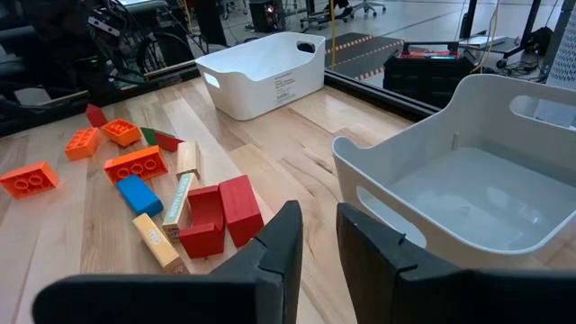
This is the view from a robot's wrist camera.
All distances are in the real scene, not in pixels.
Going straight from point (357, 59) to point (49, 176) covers 3.26 m.
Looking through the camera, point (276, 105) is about 0.48 m away.
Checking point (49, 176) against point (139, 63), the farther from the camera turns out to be point (139, 63).
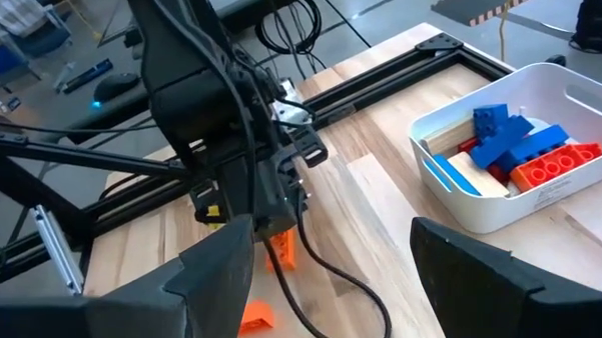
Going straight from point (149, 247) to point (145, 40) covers 0.37 m.
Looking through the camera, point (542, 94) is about 0.40 m away.
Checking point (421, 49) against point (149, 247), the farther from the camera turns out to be point (421, 49).
